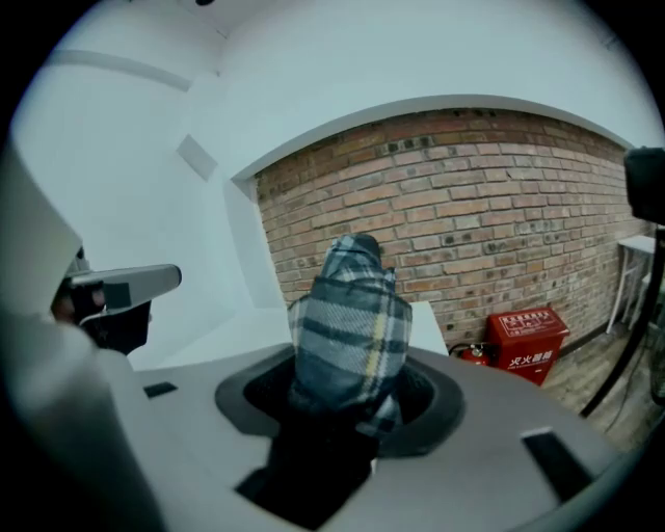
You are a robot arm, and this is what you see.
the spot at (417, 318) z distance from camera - 38.7 centimetres
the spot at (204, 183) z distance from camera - 62.0 centimetres
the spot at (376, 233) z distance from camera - 64.8 centimetres
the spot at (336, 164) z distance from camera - 62.5 centimetres
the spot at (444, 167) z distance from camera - 49.8 centimetres
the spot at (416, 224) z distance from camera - 59.1 centimetres
